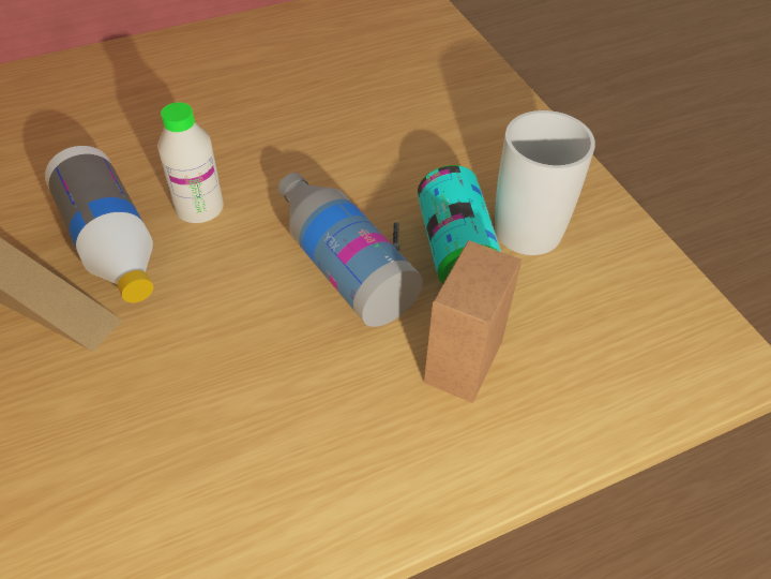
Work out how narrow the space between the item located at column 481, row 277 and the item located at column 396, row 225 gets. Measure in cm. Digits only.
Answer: 10.7
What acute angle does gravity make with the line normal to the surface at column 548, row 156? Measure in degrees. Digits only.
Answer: 88
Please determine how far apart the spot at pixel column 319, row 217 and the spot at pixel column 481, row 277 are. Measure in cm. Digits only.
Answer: 19.4
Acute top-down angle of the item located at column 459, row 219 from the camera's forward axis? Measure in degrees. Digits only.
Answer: 10
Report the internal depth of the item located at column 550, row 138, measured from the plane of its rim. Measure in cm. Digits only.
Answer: 12.0
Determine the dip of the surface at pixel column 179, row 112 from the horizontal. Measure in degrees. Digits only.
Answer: 0
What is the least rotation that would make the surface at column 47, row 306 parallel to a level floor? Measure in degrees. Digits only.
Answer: 18
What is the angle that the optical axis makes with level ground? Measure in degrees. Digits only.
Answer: 51
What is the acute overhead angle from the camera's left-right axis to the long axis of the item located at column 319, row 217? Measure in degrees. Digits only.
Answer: 55
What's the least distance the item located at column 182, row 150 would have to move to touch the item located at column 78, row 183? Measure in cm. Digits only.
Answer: 4.0
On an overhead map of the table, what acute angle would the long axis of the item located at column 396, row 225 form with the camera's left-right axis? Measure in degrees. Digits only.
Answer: 88
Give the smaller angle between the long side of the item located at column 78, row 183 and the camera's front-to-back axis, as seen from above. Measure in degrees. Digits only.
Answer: 32
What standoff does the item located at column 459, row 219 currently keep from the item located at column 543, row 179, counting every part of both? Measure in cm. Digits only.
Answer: 1.1
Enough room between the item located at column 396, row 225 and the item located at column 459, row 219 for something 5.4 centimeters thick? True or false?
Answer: false
